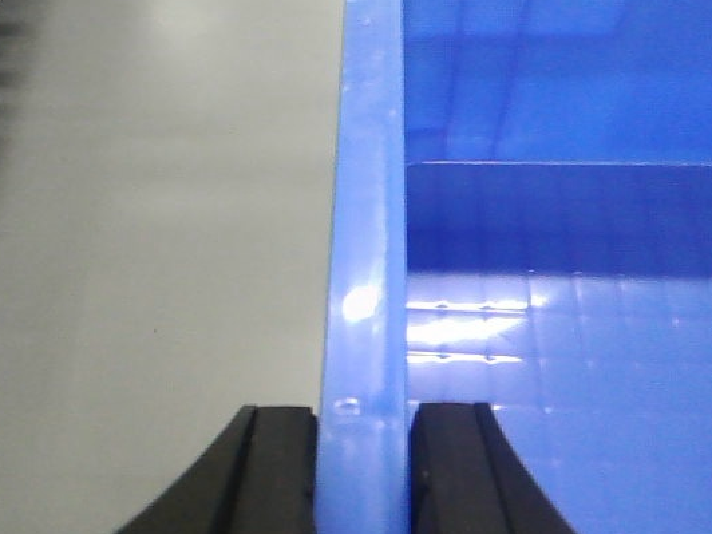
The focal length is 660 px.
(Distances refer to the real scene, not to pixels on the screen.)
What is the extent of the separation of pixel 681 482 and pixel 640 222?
0.389 feet

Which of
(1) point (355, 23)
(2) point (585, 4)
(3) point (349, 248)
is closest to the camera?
(3) point (349, 248)

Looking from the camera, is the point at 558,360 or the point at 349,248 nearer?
the point at 349,248

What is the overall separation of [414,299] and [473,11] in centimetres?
13.1

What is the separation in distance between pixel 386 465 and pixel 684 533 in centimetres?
21.0

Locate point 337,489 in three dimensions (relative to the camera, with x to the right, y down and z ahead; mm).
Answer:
(-3, 36, 108)

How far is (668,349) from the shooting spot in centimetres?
29.2

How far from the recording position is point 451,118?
1.072ft

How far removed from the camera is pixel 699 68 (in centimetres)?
28.3

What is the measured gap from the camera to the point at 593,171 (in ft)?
1.112

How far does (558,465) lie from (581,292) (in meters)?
0.080

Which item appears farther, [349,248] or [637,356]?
[637,356]

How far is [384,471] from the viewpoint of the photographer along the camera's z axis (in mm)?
111

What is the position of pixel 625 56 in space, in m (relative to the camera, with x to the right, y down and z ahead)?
(0.111, -0.087, 0.274)

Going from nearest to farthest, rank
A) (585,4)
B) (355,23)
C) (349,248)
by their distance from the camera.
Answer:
(349,248)
(355,23)
(585,4)

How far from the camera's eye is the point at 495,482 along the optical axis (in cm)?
9.1

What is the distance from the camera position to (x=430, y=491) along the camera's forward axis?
0.091 metres

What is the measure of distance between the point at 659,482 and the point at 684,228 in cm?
12.8

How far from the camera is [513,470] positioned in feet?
0.308

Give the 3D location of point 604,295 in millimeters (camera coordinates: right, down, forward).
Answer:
(113, 13, 304)

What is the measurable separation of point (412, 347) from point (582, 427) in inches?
3.13

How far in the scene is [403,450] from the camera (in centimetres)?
11.4
